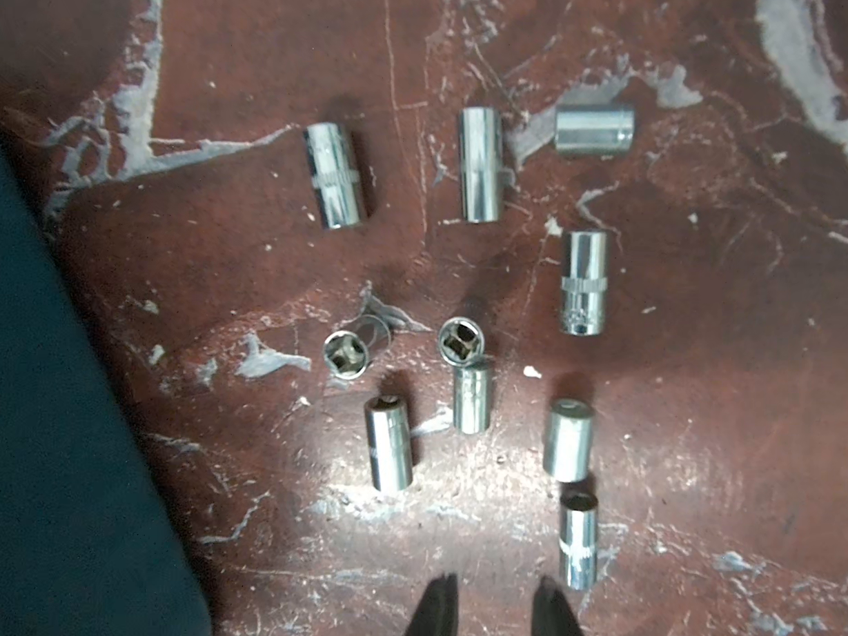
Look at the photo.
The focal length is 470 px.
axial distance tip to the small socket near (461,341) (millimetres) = 46
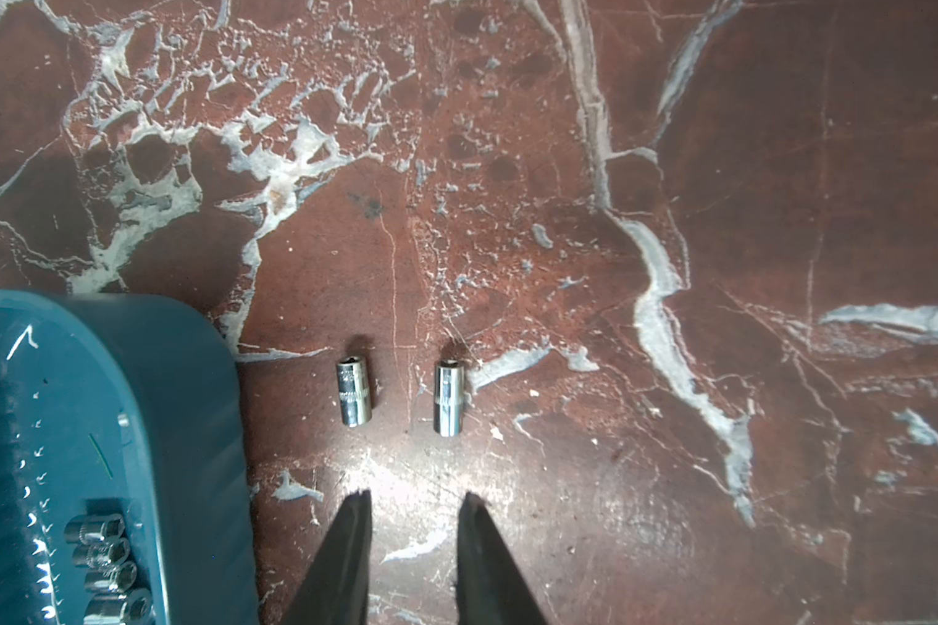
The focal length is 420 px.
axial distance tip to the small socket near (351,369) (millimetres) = 74
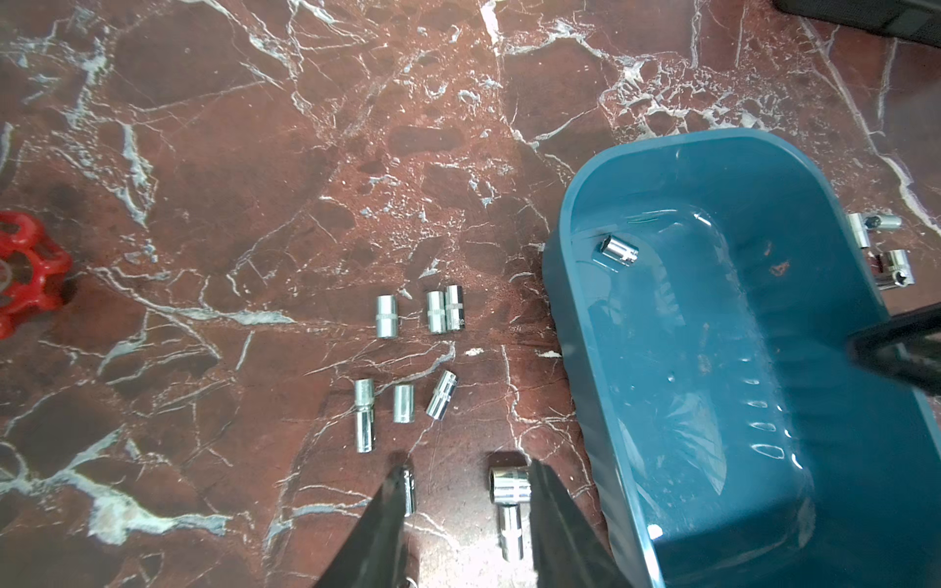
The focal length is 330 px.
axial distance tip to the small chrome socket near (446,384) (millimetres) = 86
